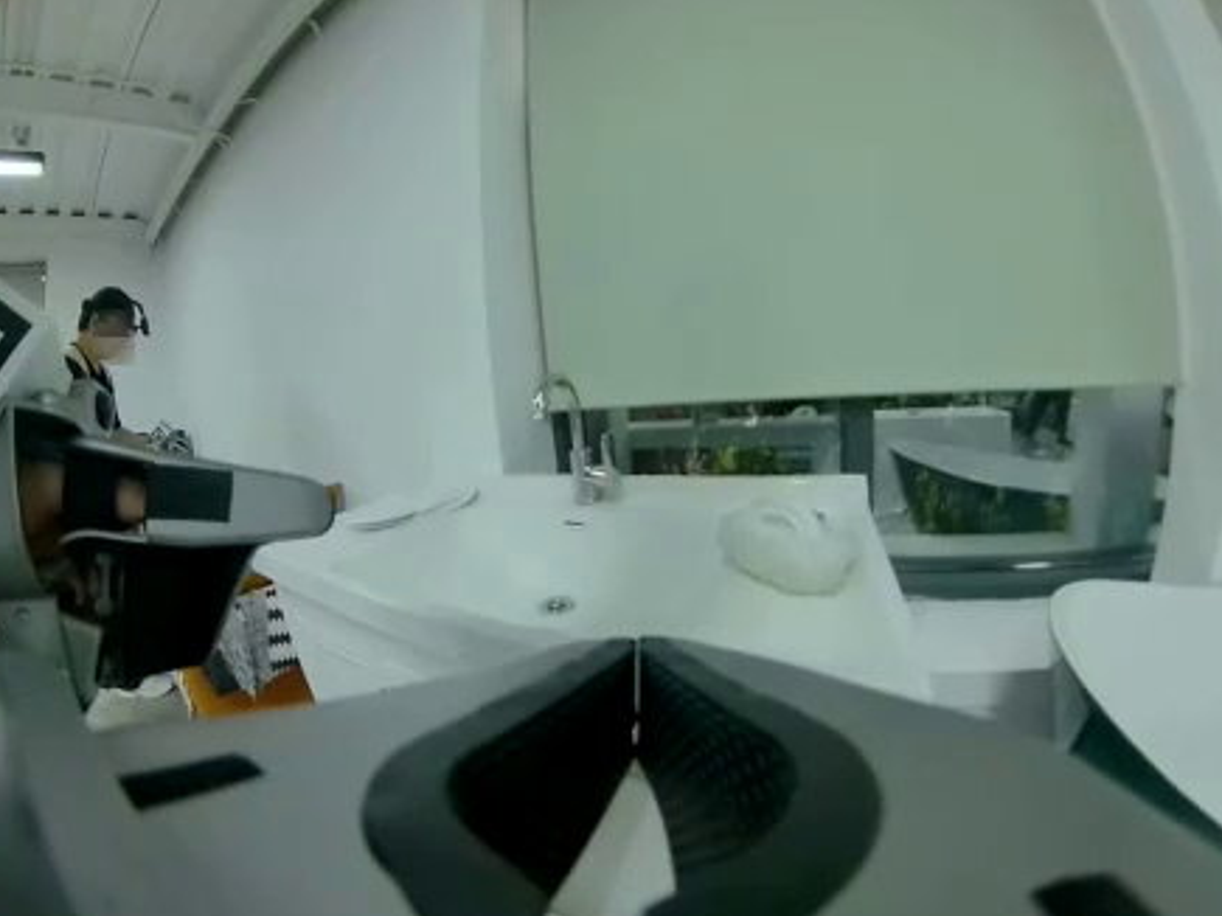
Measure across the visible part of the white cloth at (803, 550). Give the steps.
Physical size ≈ 16.8 cm
Endpoints: (721, 536), (856, 560)
Size in the image = sqrt((856 - 721)^2 + (560 - 536)^2) = 137 px
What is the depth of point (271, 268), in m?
1.286
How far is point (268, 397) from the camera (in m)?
1.384
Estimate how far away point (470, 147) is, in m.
0.881
